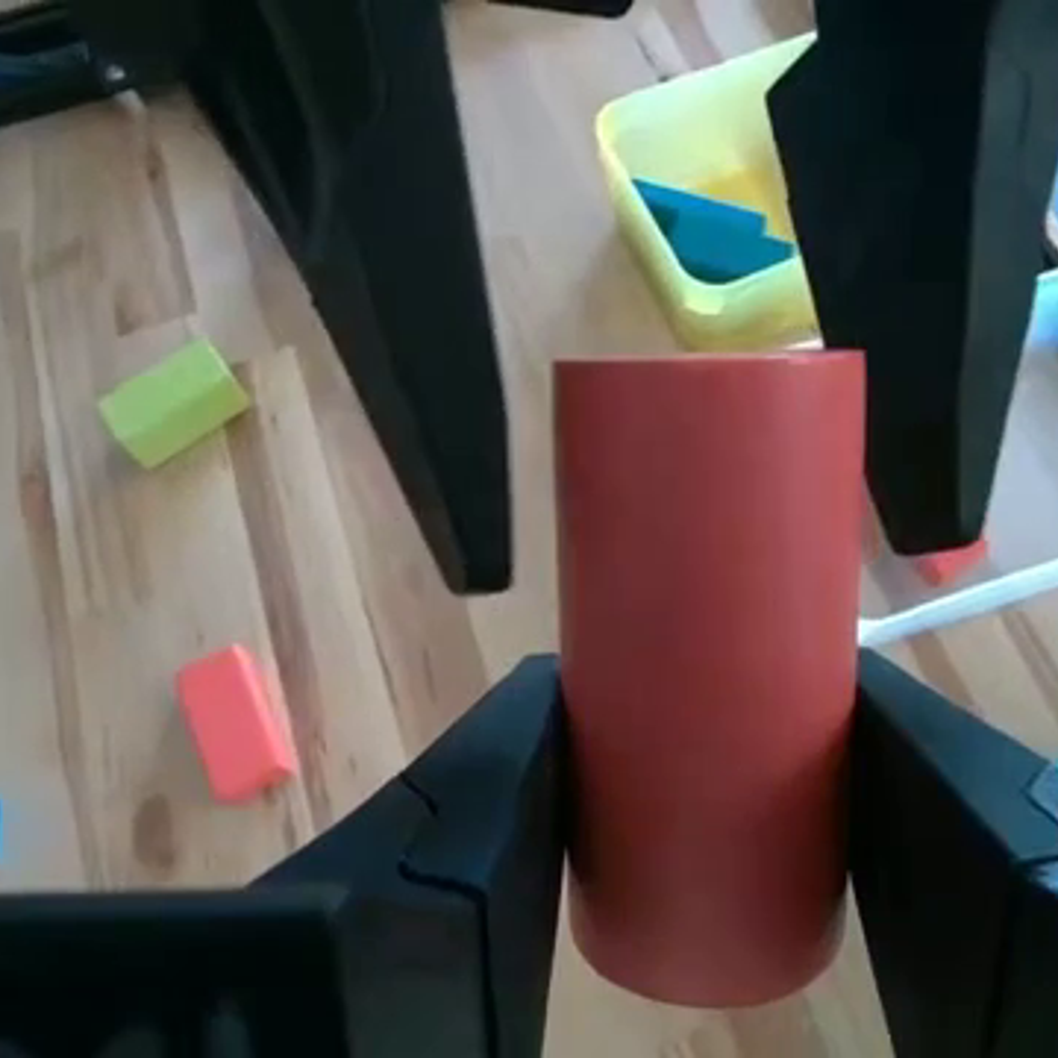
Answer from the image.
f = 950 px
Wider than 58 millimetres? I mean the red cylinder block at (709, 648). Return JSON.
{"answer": false}

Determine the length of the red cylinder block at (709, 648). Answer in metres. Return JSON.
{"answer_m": 0.061}

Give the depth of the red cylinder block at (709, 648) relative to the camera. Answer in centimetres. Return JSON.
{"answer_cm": 8.4}

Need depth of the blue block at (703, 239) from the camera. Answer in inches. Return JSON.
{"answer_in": 19.0}

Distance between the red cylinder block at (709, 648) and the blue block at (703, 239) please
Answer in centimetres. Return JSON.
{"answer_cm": 43.1}

